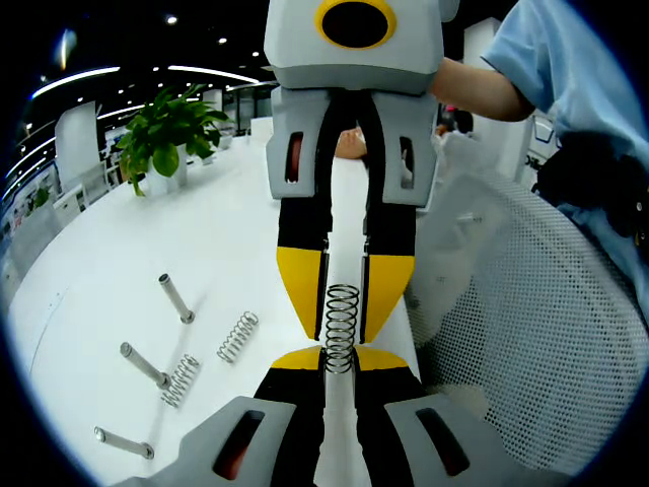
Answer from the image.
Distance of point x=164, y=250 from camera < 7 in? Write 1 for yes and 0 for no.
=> 0
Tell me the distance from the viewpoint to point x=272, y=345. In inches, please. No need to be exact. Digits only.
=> 7
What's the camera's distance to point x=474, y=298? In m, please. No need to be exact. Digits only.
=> 0.18
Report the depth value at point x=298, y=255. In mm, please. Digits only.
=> 94
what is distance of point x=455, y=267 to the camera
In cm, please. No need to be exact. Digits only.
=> 21
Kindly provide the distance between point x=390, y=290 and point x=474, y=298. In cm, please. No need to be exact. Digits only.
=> 15
